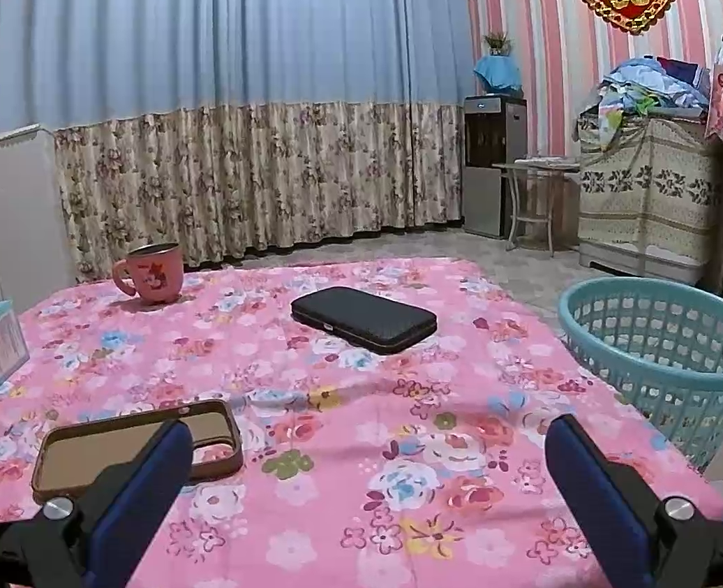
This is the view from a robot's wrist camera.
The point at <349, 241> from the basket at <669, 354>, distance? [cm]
260.1 cm
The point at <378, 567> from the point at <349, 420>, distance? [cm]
11.8 cm
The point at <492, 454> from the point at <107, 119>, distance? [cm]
246.8 cm
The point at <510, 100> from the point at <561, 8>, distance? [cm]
81.3 cm
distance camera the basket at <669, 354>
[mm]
446 mm
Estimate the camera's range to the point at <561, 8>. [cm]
224.7 cm
